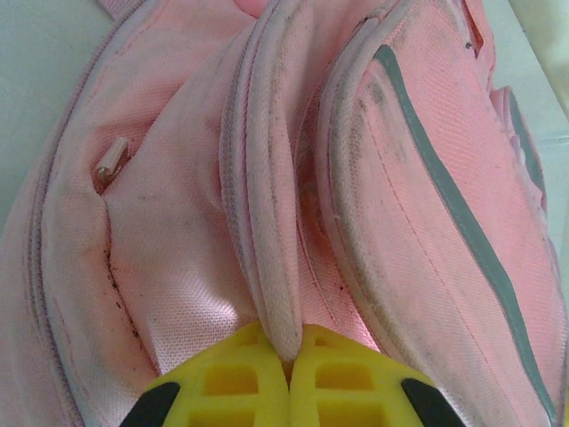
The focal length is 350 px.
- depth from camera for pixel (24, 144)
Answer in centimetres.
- 14.5 centimetres.
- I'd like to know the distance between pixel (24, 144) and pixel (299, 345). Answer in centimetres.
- 14.4 centimetres.
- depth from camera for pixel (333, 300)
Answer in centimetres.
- 9.5 centimetres.
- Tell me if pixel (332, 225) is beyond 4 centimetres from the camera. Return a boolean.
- True
